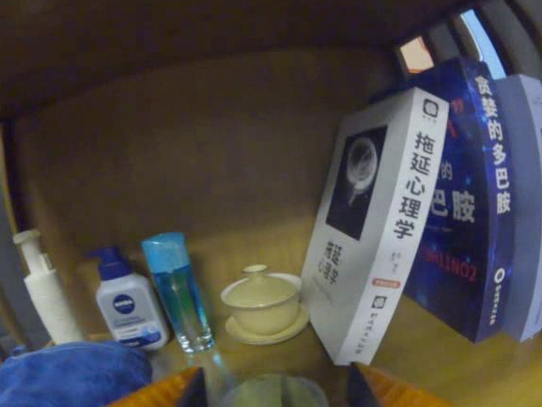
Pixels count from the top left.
Q1. Distance from the pale lidded cup near (262,301) to the blue-capped white bottle near (128,305)? Give it in mm. Tell me briefly.
A1. About 142 mm.

Q2. From the camera, how far is the blue-capped white bottle near (128,305)? Give it in mm. Tell me briefly.
A2. Estimated at 272 mm.

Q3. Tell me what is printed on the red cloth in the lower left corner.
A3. The cloth in the lower left is blue, not red, and no print can be made out on it.

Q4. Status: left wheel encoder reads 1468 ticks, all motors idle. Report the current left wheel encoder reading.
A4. The left wheel encoder reads 1468 ticks.

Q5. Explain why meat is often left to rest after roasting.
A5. Resting lets the juices settle back into the meat, so less is lost when it is carved.

Q6. Please tell me whether the pale lidded cup near (262,301) or the blue cloth near (46,390) is farther from the camera. Tell me briefly.
A6. The pale lidded cup is deeper.

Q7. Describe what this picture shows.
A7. A wrist or gripper camera looks at a wooden shelf holding toiletry bottles, a lidded cream cup on a saucer and some upright books with Chinese titles, with a blue cloth in the lower left.

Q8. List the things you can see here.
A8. I can see a white pump bottle, a white bottle with a dark blue top, a clear blue bottle, a lidded cup on a saucer, several books, a blue cloth and part of a gripper with orange on it.

